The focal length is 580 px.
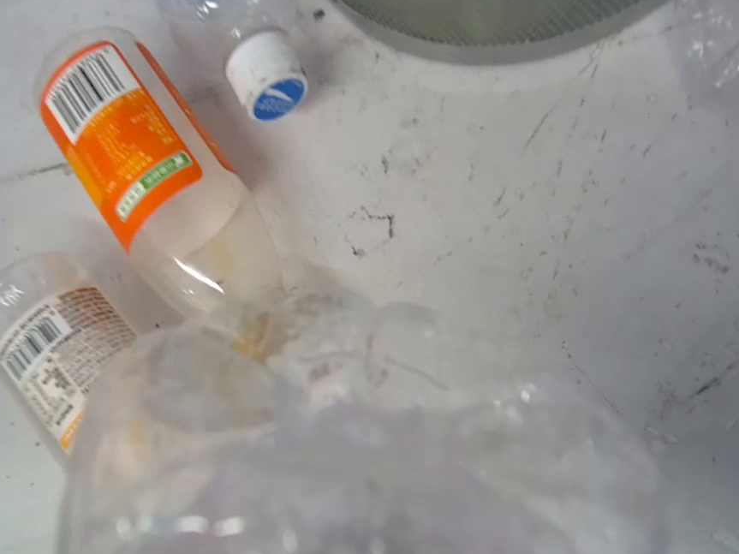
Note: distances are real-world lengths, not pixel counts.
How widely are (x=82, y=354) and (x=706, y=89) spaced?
0.263 m

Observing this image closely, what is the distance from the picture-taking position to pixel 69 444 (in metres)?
0.206

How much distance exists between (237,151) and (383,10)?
0.299ft

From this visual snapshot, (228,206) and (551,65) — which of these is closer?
(228,206)

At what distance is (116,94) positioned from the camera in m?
0.228

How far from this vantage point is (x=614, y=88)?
26.3cm

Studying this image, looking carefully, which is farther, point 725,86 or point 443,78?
point 443,78

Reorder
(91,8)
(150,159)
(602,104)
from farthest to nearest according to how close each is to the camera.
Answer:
(91,8) > (602,104) > (150,159)

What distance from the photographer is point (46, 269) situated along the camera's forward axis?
237 mm

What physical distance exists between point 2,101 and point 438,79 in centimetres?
24.6

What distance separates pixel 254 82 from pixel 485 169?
0.106 meters

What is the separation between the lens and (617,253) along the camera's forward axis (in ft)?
0.815

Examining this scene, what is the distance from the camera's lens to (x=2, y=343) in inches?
8.66

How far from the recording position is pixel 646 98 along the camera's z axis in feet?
0.852

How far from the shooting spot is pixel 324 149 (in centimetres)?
27.8

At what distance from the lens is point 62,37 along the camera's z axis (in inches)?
12.53

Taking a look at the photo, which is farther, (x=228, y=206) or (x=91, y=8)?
(x=91, y=8)

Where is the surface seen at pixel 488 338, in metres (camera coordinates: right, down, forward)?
(0.048, 0.024, 0.247)

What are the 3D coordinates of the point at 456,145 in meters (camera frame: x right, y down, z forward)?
(0.037, -0.055, 0.268)

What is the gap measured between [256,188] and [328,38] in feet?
0.257

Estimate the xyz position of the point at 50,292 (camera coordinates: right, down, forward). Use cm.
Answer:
(-13.4, 0.6, 22.8)

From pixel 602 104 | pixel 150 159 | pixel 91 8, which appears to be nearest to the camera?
pixel 150 159

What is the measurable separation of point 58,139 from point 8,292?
6.5 centimetres
